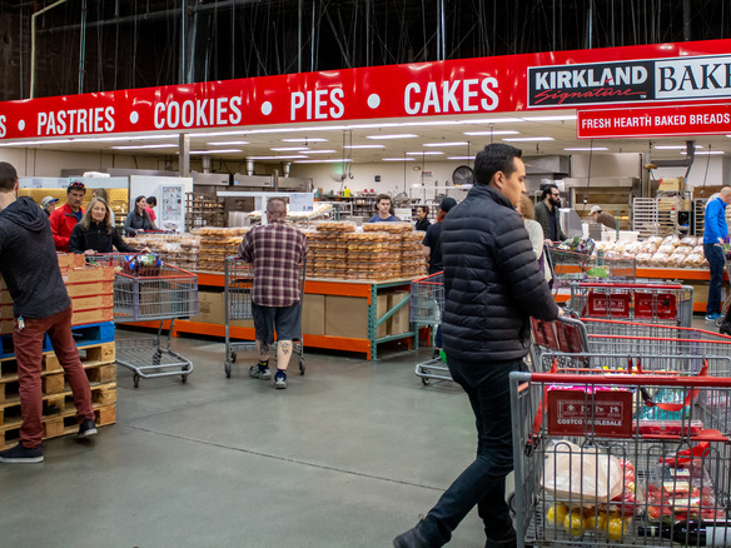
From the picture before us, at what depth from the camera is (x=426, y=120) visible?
43.9 feet

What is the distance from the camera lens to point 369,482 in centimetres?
430

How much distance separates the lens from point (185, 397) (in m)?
6.34

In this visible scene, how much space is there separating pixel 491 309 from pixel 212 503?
1.85 meters

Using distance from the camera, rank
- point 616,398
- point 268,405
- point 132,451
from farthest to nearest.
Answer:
point 268,405, point 132,451, point 616,398

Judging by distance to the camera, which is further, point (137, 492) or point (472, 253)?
point (137, 492)

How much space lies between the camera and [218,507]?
3907mm

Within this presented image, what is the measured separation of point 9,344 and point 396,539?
303 centimetres

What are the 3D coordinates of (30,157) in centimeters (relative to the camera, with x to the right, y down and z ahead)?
(-912, -319, 2151)

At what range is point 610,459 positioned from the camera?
2735 millimetres

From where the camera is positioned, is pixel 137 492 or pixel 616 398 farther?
pixel 137 492

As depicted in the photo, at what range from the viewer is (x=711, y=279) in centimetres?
1059

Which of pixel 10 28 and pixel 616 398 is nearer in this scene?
pixel 616 398

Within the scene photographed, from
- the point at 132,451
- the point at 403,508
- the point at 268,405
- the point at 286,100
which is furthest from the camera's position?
the point at 286,100

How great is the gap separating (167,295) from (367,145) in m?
13.0

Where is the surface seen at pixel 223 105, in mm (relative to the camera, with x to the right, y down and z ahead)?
(-2663, -3157, 14757)

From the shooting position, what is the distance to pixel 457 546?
349 centimetres

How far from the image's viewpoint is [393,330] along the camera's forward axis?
8.40 m

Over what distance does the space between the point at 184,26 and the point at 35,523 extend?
1599cm

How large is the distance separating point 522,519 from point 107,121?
15166 millimetres

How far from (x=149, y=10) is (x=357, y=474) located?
73.6ft

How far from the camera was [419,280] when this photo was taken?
7.42 m

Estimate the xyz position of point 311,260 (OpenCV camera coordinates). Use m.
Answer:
(-0.58, -0.14, 8.43)
